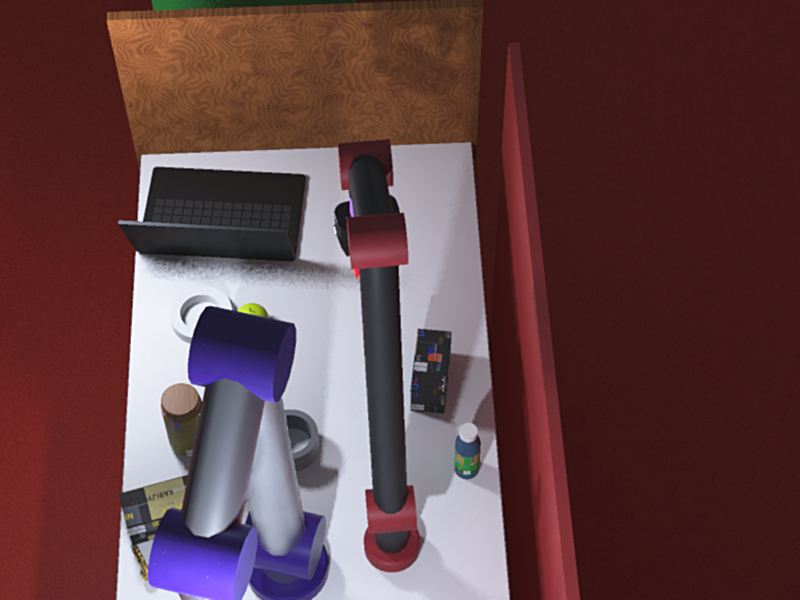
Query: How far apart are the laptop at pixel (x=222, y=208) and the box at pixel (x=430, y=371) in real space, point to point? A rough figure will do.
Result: About 0.6 m.
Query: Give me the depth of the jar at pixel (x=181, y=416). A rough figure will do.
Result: Close to 2.9 m.
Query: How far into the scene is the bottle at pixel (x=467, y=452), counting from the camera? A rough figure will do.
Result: It's 2.9 m away.
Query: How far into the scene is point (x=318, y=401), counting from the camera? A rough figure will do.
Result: Its depth is about 3.0 m.
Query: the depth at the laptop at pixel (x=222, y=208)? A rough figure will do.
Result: 3.3 m.
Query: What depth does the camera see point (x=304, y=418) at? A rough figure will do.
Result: Around 3.0 m.
